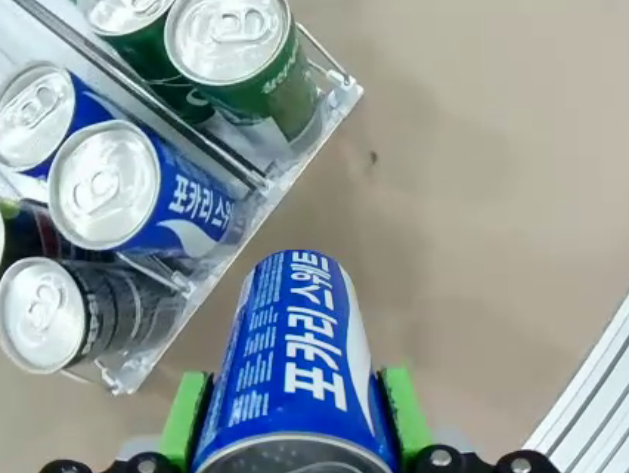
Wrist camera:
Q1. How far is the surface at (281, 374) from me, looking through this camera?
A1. Around 12.2 centimetres.

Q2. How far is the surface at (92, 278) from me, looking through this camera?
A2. Around 23.0 centimetres.

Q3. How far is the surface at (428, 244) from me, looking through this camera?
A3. Around 32.4 centimetres.

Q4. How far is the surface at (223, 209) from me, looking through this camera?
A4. Around 28.7 centimetres.

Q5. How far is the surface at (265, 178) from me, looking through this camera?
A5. Around 33.2 centimetres.

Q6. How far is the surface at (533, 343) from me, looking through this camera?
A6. Around 31.2 centimetres.

